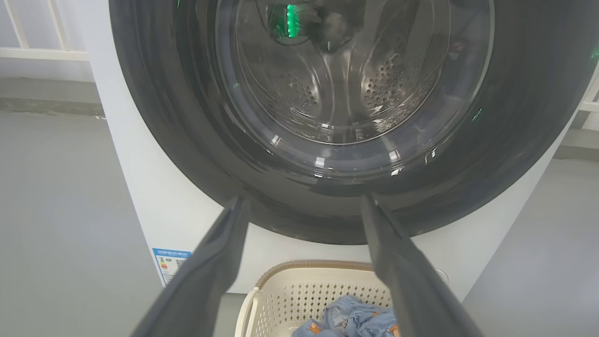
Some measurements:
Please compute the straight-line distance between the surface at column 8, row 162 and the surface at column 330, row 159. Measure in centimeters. 111.3
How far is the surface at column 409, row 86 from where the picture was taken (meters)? 0.359
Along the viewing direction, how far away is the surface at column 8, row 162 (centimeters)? 92.5
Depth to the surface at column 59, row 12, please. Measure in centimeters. 114.3
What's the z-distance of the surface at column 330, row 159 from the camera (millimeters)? 406
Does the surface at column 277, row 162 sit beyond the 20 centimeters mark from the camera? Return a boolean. true
